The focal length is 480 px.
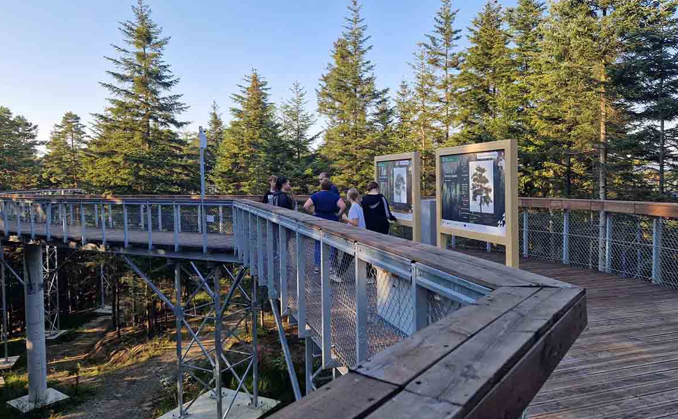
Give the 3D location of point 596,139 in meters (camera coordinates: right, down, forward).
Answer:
(10.27, -2.80, 18.99)

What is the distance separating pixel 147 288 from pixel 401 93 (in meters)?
22.1

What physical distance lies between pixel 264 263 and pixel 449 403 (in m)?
7.06

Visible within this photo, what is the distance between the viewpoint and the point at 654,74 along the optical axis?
55.8ft

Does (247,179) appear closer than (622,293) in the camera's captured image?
No

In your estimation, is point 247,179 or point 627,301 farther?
point 247,179

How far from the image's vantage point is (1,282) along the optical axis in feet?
65.2

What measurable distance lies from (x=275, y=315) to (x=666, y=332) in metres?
5.21

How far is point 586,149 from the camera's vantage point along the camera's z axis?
1998 cm

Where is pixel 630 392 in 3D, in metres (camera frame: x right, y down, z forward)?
(2.09, 1.32, 3.46)

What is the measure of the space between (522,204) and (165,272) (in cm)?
2048

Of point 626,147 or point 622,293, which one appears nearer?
point 622,293

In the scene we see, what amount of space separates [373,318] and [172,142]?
25.6 m

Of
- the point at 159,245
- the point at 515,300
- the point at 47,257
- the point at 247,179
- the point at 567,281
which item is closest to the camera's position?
the point at 515,300

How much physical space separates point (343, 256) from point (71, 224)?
14.1 meters

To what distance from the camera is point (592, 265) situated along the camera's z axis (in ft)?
29.0

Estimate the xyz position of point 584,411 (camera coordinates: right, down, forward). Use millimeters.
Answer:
(1601, 1316, 3139)

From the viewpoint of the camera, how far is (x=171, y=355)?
22.3 metres

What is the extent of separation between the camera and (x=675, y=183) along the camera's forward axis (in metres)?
17.0

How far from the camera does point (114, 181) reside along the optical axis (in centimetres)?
2547

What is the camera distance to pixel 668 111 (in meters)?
16.5

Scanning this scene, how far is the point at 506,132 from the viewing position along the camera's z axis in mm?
23245

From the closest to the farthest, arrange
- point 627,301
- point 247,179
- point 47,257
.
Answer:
point 627,301, point 47,257, point 247,179
